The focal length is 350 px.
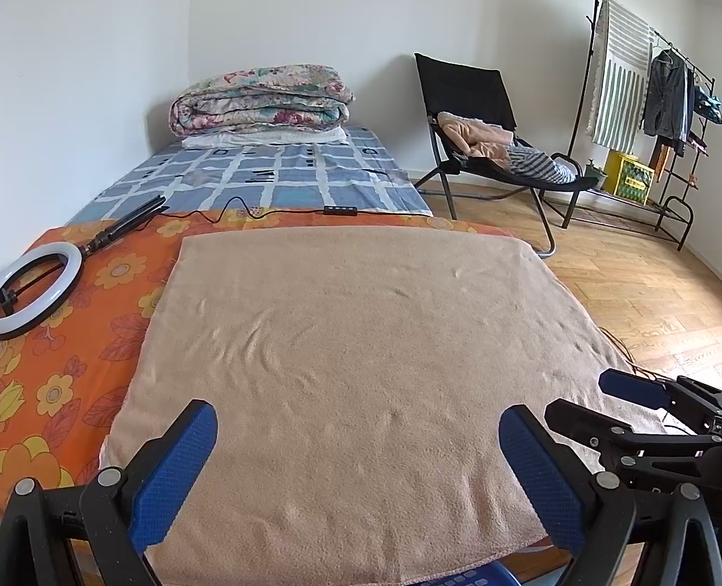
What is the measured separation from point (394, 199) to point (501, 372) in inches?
22.60

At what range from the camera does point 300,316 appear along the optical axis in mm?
421

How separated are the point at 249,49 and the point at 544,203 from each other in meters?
1.905

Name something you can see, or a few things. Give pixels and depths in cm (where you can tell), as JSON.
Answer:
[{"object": "orange flowered sheet", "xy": [18, 396]}, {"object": "black stand", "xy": [33, 294]}, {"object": "peach fleece blanket", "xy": [353, 379], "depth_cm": 35.3}]

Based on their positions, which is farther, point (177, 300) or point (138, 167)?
point (138, 167)

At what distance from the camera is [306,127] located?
1263mm

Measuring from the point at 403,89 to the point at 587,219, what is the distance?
137.3cm

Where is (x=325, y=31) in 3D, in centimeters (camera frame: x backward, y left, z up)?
(-142.3, 17.4, 137.1)

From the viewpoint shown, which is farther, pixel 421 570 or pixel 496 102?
pixel 496 102

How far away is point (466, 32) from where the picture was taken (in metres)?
1.450

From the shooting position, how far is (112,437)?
0.814ft

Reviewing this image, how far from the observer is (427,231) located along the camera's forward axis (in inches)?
24.85

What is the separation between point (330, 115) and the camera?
125.0 cm

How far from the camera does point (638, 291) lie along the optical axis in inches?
49.03

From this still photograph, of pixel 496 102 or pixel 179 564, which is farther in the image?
pixel 496 102

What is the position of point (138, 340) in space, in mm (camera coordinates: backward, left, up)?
(-368, 281, -58)

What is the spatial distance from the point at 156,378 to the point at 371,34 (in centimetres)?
186.7

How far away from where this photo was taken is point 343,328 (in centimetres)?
41.4
